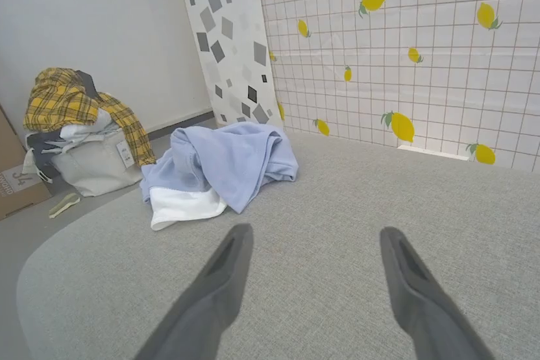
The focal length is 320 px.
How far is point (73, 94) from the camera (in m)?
1.247
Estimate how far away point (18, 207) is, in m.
1.484
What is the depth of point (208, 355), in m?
0.071
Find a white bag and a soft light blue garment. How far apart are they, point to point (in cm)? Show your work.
White bag: pixel (92, 168), depth ≈ 137.2 cm
Soft light blue garment: pixel (230, 158), depth ≈ 41.5 cm
Offset across the image ≈ 83.6 cm
Depth offset = 137.2 - 41.5 = 95.7 cm
Total distance = √(offset across the image² + depth offset²) = √(83.6² + 95.7²) = 127.1 cm
